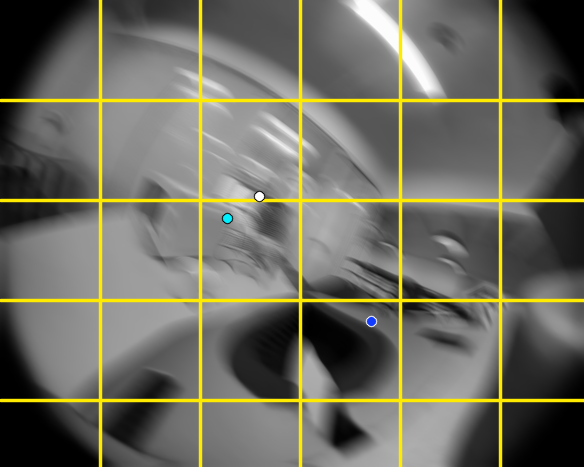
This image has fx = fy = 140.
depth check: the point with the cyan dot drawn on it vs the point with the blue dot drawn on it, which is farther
The point with the cyan dot drawn on it
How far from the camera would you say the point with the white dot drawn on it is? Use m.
1.38 m
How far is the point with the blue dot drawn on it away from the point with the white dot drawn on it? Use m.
1.46 m
